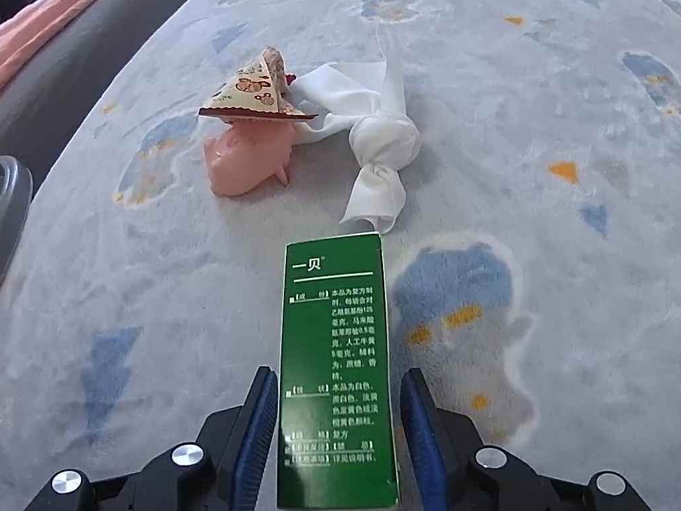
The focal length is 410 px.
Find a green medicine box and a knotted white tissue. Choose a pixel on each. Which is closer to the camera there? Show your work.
Green medicine box: pixel (337, 439), depth ~ 9.5 cm
Knotted white tissue: pixel (359, 97), depth ~ 18.5 cm
Comparison: 9.5 < 18.5
Closer: green medicine box
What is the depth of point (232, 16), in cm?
34.7
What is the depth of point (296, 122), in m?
0.176
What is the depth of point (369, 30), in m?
0.270
